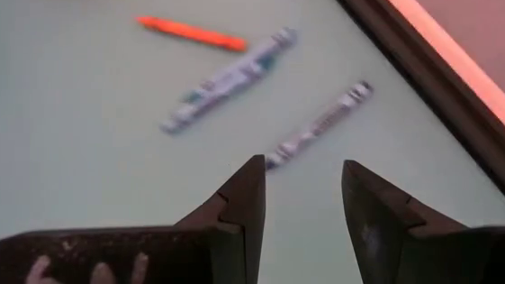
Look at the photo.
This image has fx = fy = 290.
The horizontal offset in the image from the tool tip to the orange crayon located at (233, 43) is 4.1 centimeters left.
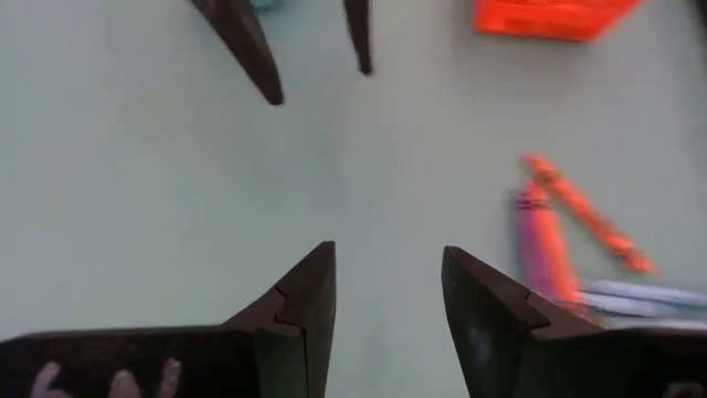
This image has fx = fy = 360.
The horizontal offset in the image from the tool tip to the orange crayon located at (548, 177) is 11.1 centimeters right.
